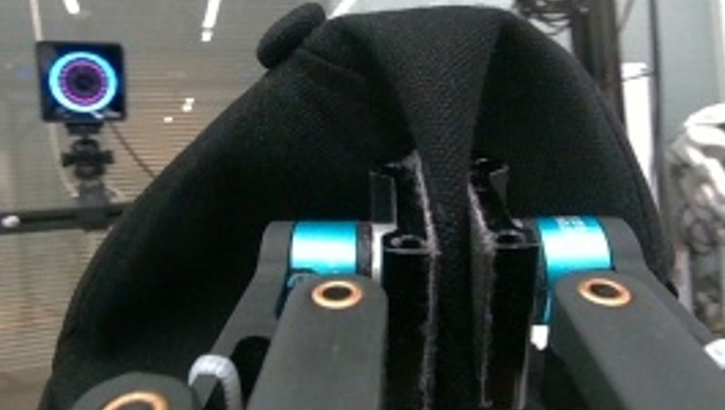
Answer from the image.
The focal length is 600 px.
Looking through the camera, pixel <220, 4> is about 2.58 meters away.
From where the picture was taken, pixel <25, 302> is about 2.33 meters away.
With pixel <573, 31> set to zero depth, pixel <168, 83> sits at 1.18 meters.
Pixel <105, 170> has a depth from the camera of 1.00 meters.
